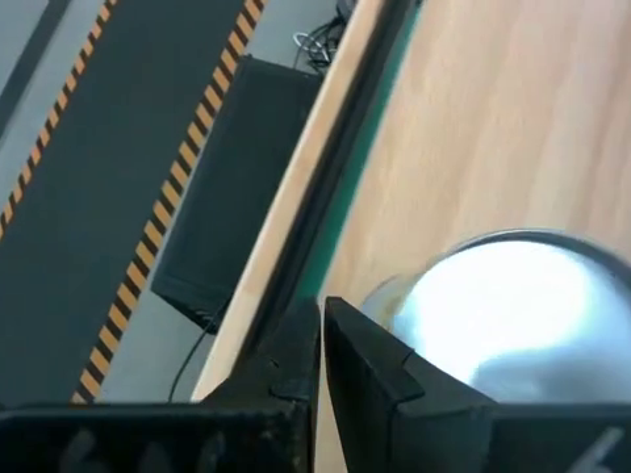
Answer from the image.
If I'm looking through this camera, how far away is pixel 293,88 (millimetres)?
approximately 746 millimetres

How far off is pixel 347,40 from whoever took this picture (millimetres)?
approximately 370 millimetres

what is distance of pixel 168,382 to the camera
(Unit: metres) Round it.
approximately 1.09 metres

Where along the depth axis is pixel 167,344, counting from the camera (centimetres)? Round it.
approximately 111 centimetres

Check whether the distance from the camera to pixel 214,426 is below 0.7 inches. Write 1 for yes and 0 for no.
0

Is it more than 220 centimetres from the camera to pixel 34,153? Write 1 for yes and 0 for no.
0

